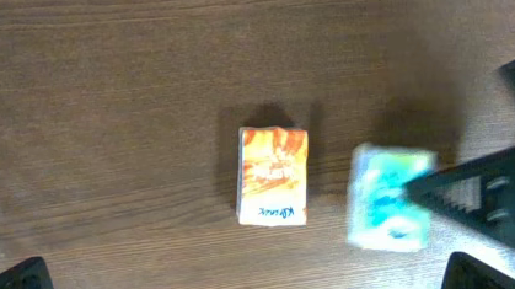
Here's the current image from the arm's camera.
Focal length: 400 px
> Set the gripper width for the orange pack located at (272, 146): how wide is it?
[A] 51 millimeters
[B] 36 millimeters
A
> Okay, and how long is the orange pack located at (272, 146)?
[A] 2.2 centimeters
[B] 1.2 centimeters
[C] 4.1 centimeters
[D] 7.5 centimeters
D
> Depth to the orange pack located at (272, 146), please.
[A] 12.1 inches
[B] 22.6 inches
A
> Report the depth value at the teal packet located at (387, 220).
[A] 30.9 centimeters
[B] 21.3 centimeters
A
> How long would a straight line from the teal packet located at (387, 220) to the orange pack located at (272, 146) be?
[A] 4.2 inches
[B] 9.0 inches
A
